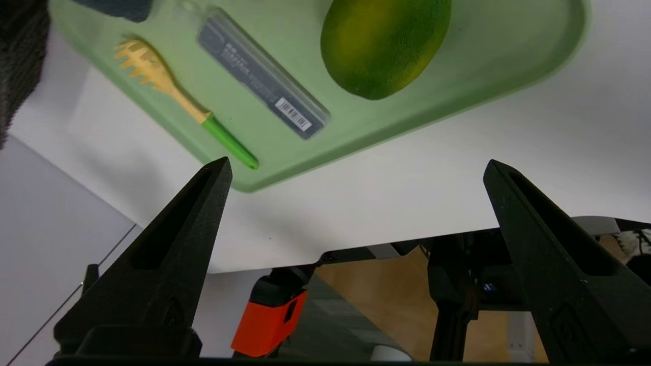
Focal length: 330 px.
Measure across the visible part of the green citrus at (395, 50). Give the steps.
Physical size ≈ 6.6 cm
Edges: (321, 50), (438, 50)
Size in pixels = 438 − 321 = 117 px
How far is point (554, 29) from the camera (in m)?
0.184
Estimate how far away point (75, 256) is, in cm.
63.4
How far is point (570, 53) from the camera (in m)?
0.186
